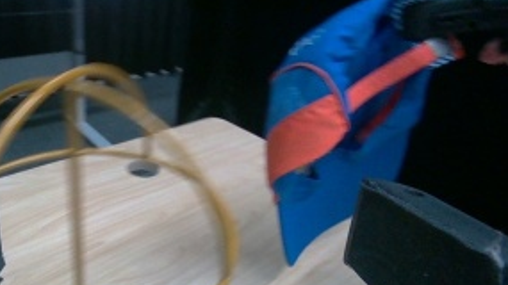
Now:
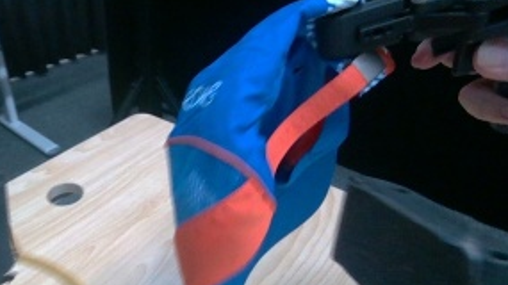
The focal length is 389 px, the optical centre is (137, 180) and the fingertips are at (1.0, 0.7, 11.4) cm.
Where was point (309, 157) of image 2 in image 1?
[382, 130]
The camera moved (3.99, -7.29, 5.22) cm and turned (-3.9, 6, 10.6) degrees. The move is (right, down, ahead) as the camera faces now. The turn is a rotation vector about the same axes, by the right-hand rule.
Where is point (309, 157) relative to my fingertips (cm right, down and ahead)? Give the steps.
In image 1: (382, 130)
Lens distortion: small
With the camera's turn undone = (382, 130) rotated by (3.9, -6, -10.6) degrees = (317, 68)
Parallax in y = 68 - 157 = -89 px
Pixels from centre = 68 - 180 = -112 px
Depth = (focal length · move down - pixels from centre · move ahead) / parallax = (389 · (-7.29) - (-112) · 5.22) / (-89) = (-2835.81 - (-584.64)) / (-89) = -2251.17 / (-89) = 25.3 cm
Right of the camera = (x - centre x) · depth / focal length = (309 - 137) · 25.3 / 389 = 11.2 cm
Down from the camera = (y - centre y) · depth / focal length = (157 - 180) · 25.3 / 389 = -1.5 cm
From the fingertips = (right, down, depth) - fingertips = (11.2, -1.5, 25.3) - (1.0, 0.7, 11.4) = (10.2, -2.2, 13.9) cm
Between the fingers? no
